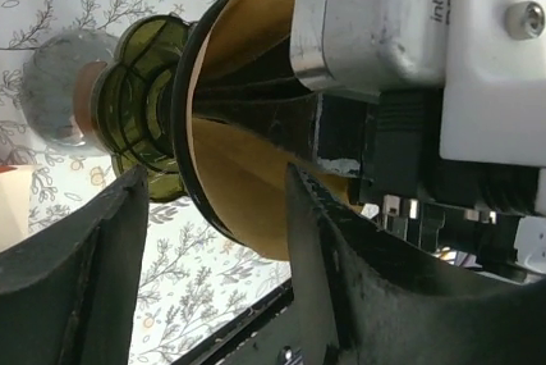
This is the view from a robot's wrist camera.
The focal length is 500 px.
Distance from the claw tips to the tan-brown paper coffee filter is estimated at 0.047 m.
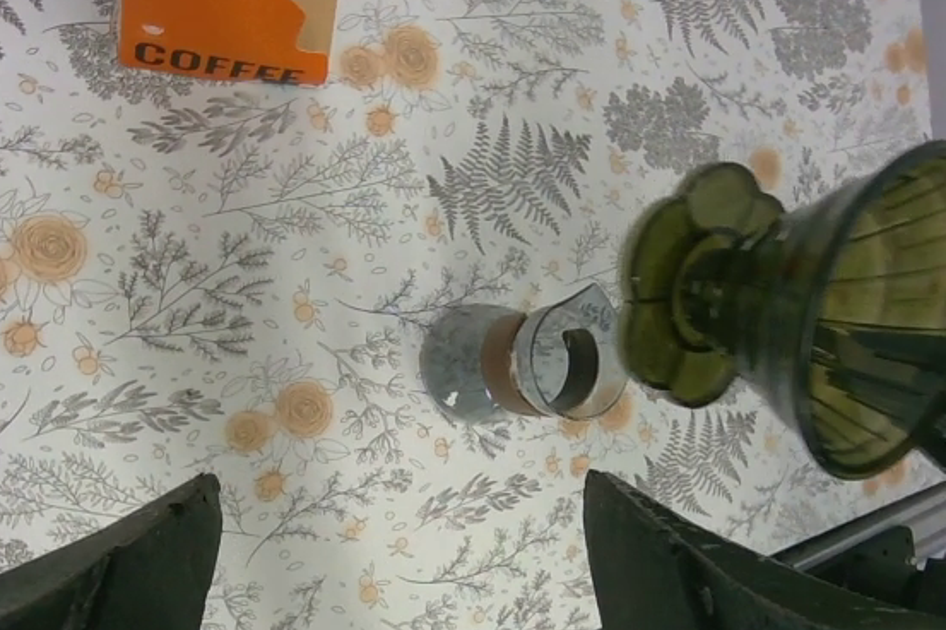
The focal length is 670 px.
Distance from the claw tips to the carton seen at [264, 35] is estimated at 0.327 m.
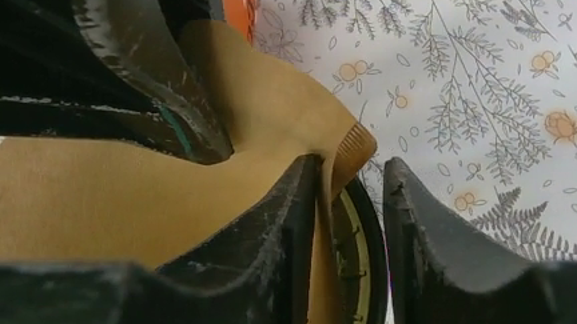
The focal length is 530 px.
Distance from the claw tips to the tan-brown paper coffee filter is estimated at 0.081 m.
